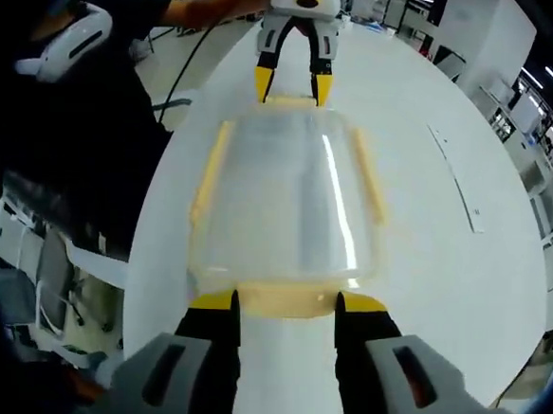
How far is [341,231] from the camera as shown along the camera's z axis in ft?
0.700

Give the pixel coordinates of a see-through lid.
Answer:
(282, 203)

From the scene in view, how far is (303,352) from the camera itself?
0.176 meters

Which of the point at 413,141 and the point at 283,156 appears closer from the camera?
the point at 283,156

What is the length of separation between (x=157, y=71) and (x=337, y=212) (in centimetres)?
377.2

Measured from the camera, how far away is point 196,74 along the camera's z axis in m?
2.099

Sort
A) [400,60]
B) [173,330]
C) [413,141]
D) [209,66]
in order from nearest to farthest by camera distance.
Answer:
[173,330], [413,141], [400,60], [209,66]

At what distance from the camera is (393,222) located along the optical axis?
0.250 metres

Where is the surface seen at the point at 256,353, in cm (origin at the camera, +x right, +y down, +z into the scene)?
(-2.4, 16.1, 17.6)

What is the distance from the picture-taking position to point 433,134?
357 millimetres

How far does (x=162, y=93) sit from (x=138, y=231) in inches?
100.04

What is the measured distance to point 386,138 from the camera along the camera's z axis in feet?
1.088

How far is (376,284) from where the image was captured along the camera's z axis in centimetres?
21.1

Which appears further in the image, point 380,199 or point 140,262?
point 380,199

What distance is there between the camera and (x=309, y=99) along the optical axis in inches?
8.86

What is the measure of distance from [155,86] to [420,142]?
3.081m

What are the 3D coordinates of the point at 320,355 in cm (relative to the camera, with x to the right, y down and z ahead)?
(4.6, 16.6, 17.3)

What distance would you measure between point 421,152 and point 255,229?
0.366m
